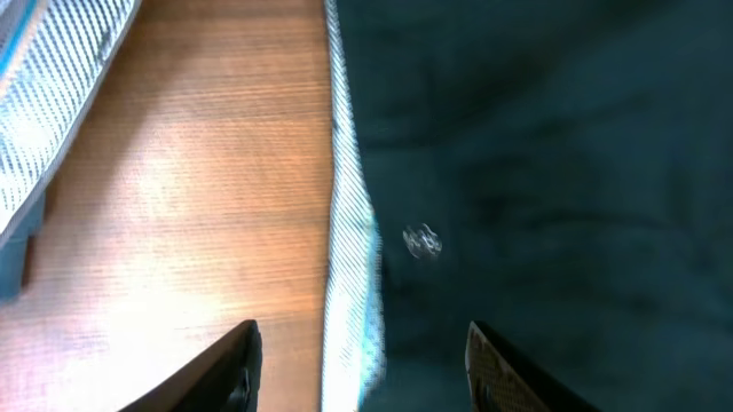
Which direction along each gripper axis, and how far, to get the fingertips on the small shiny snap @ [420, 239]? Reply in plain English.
Shift 2.9 centimeters to the right, 2.8 centimeters down and 9.5 centimeters forward.
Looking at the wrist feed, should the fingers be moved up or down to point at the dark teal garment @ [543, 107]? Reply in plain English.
Direction: up.
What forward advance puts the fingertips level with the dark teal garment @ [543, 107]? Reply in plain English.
Around 12.5 centimeters to go.
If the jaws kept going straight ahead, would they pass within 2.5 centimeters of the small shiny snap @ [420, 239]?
no
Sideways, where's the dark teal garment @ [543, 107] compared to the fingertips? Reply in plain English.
From here, 9.2 centimeters to the right.
